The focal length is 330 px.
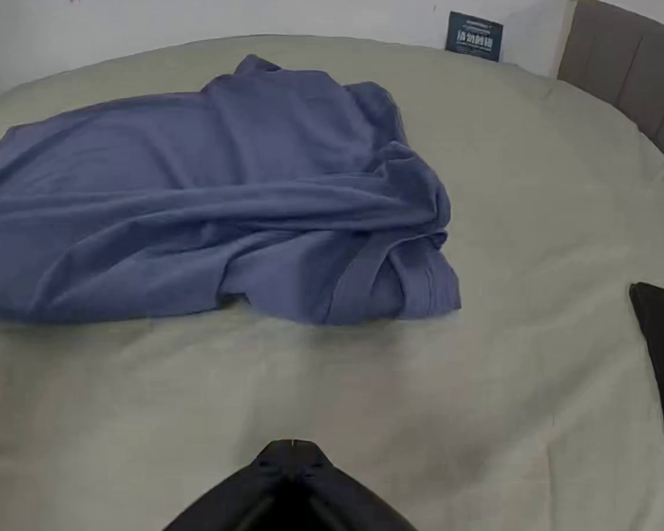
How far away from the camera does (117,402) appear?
0.136 metres

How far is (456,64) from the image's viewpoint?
0.632 meters

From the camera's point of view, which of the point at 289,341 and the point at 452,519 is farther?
the point at 289,341

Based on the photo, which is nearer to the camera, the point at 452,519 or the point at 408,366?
the point at 452,519

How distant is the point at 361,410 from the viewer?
0.148m

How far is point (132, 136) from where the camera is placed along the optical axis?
1.010 feet

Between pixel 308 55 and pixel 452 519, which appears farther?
pixel 308 55

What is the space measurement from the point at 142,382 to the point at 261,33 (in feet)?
3.390

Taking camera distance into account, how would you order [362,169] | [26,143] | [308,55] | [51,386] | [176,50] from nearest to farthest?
[51,386] < [362,169] < [26,143] < [308,55] < [176,50]

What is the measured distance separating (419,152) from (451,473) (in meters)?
0.271

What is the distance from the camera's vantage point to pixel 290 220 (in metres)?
0.202

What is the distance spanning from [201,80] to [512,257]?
49.8cm

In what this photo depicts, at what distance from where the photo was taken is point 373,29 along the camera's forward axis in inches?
32.79

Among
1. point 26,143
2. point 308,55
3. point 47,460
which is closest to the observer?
point 47,460

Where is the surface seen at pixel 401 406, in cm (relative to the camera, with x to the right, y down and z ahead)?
(3.5, 6.8, 15.0)

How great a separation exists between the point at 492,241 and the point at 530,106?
40.6 centimetres

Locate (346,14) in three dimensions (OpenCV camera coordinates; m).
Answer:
(0.061, -0.735, 0.802)

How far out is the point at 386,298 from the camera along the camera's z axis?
0.582ft

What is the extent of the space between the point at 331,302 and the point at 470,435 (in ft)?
0.327

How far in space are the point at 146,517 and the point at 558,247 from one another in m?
0.327

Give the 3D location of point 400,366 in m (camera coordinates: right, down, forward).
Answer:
(0.036, 0.051, 0.164)

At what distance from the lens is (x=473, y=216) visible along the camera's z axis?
24.8 cm

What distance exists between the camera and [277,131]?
290 millimetres
